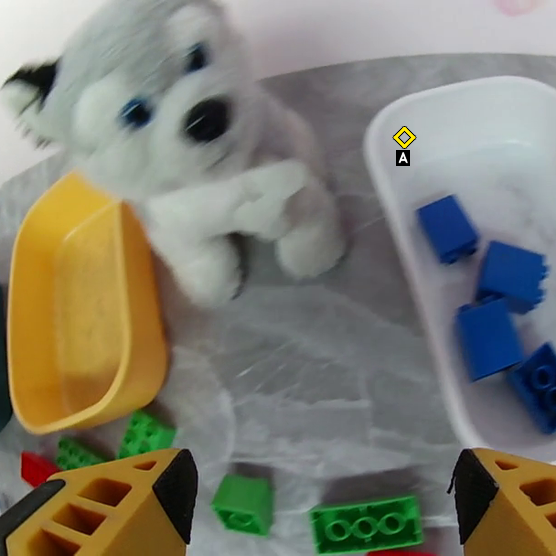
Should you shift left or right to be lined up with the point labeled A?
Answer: right
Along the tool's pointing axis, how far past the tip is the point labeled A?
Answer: approximately 0.216 m
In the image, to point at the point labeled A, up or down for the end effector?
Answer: up
